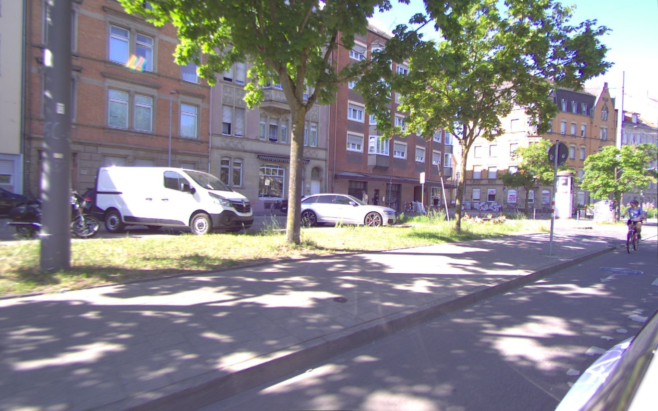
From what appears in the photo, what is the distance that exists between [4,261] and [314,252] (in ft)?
16.7

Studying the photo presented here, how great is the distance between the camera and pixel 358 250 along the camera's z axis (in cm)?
773

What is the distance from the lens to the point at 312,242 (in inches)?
306

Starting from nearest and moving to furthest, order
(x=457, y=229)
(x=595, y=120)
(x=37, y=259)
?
(x=37, y=259)
(x=457, y=229)
(x=595, y=120)

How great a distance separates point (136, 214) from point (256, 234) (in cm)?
370

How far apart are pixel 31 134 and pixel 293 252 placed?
1773 centimetres

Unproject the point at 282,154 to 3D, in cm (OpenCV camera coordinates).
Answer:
(-329, -352, 2638)

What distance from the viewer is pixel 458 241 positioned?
33.8ft

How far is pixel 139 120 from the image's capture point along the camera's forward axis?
20.6 meters

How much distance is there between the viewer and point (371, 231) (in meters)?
11.6

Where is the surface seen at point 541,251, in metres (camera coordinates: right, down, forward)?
(5.86, 1.31, 9.20)

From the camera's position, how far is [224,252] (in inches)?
273

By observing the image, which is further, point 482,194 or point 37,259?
point 482,194

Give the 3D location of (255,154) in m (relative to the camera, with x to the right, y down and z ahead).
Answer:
(-5.11, -3.36, 25.14)

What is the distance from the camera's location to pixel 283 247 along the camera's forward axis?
288 inches

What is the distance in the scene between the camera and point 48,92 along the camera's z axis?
4.83 meters

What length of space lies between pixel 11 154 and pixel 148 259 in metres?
16.8

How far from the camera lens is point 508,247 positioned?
9.75m

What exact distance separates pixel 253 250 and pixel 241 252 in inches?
18.0

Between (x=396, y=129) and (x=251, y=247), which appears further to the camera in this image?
(x=396, y=129)

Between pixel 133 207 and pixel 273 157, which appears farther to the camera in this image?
pixel 273 157

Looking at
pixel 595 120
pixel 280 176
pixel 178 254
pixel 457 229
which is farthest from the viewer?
pixel 595 120

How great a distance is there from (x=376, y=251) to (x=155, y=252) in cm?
472
